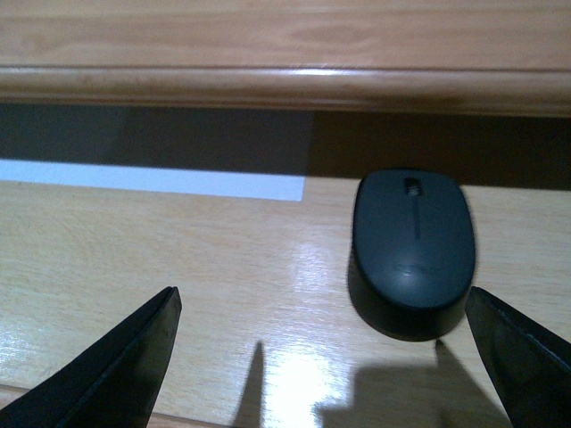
Input: how far away is the mouse at (412, 251) from the pale pull-out shelf at (179, 259)
Output: 127 millimetres
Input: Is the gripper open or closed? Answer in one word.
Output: Open
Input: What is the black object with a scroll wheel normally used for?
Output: It is used to move the pointer and click on things on a computer.
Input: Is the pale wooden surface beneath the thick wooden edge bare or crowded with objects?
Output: Mostly bare
